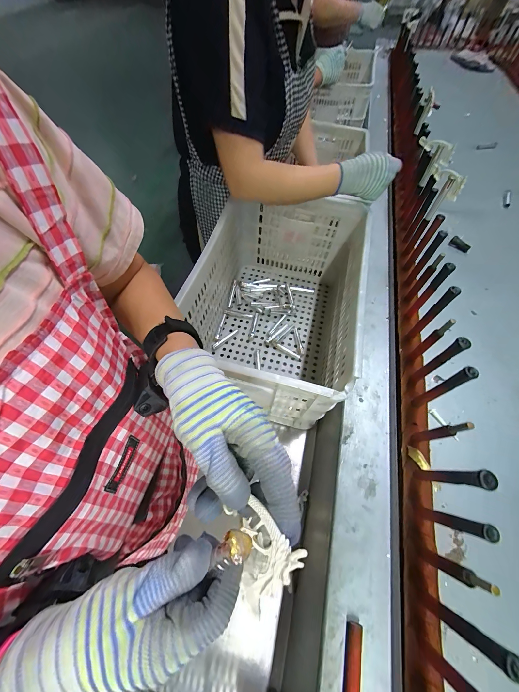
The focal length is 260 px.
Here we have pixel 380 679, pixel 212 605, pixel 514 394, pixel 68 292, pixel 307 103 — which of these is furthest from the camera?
pixel 307 103

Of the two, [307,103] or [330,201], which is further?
[330,201]

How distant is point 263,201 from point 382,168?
0.245 meters

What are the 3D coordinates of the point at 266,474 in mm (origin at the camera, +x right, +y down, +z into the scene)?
(5, 91, 181)

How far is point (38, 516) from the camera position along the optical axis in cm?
19.0

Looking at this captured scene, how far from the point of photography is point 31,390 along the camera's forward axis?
7.05 inches

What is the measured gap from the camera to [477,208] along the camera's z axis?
0.830 m

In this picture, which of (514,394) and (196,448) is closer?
(196,448)

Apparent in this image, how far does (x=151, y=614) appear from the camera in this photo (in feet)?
0.567

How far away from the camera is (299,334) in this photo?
2.517 ft

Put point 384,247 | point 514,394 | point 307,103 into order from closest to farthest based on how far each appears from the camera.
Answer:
1. point 514,394
2. point 307,103
3. point 384,247

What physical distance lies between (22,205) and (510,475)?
767 millimetres

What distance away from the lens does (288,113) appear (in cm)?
51.1

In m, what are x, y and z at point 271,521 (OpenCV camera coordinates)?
(0.008, 0.121, 0.175)

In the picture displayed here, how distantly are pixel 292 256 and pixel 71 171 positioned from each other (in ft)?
2.256

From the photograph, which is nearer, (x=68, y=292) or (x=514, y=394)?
(x=68, y=292)

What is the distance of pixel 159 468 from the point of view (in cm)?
33.6

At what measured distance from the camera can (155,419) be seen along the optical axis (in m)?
0.315

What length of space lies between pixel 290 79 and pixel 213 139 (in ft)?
0.555

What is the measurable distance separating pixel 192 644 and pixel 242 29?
0.674 meters

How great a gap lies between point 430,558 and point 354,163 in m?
0.685

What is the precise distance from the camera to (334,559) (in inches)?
14.88

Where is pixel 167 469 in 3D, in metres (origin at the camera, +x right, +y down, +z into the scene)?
(-0.132, 0.177, 0.365)
